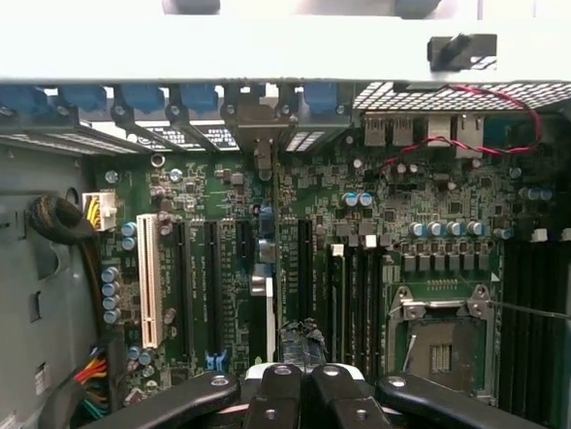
Which is nearer to us in this shot, the gpu located at x=265, y=279 or the motherboard located at x=437, y=210? Tell me briefly. The gpu is the nearer one.
Which is nearer to us in this shot, the spot at pixel x=506, y=407 or the spot at pixel x=411, y=35? Tell me briefly. The spot at pixel x=411, y=35 is the nearer one.
What distance separates the spot at pixel x=108, y=230 from the camera? Tell me briefly. Estimated at 248 millimeters.
Range to the spot at pixel x=193, y=358? Tell me briefly. I'd estimate 257 millimeters.
Distance of the spot at pixel x=159, y=371 from the lens? Tell me briefly. It's roughly 256 millimeters from the lens.
how far the gpu located at x=265, y=279 from the motherboard located at x=437, y=210
Tell me briefly. My estimate is 138 millimeters.
How far are the spot at pixel x=507, y=365 and the spot at pixel x=159, y=371 from each other? Tell me briefly. I get 245 millimeters.
